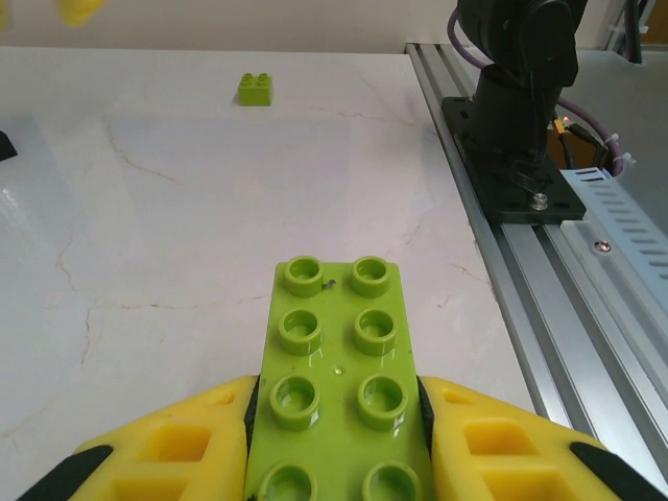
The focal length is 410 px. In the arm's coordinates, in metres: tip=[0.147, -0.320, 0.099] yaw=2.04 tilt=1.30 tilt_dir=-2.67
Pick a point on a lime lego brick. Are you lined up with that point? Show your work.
Lime lego brick: at (336, 386)
Spot straight below the gripper: (341, 402)
Error right in the picture ≈ -0.001 m
Error up in the picture ≈ -0.005 m (measured in the arm's xy plane; from this camera angle, the point appears above the landing spot)
Picture right, in the arm's axes = (cos(yaw), sin(yaw)) = (cos(2.04), sin(2.04)) = (-0.452, 0.892)
Picture up, in the arm's axes = (-sin(yaw), cos(yaw)) = (-0.892, -0.452)
Move = error right × picture right + error up × picture up = -0.001 × (-0.452, 0.892) + (-0.005) × (-0.892, -0.452) = (0.005, 0.001) m
New position = tip + move = (0.147, -0.320) + (0.005, 0.001) = (0.152, -0.319) m
Length of the move = √(0.005² + 0.001²) = 0.005 m
Lined up (within 0.02 m)? 0.005 < 0.02, so yes
